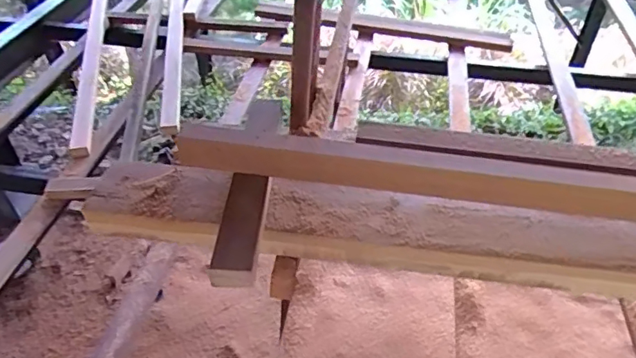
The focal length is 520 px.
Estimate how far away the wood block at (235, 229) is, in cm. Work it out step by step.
Opposite edges: (248, 174), (229, 287)
Physical span ≈ 20.1 cm
Span in pixels = √((248 - 229)² + (287 - 174)²) = 115 px
Depth = focal length · physical span / span in pixels = 520 · 20.1 / 115 = 90.9 cm
